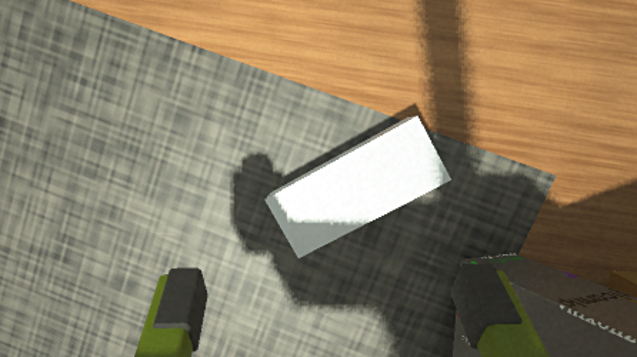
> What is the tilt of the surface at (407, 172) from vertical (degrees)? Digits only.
90
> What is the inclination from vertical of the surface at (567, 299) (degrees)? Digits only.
0
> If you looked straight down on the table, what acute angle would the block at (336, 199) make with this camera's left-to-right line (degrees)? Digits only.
29
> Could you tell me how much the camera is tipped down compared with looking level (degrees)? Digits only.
82
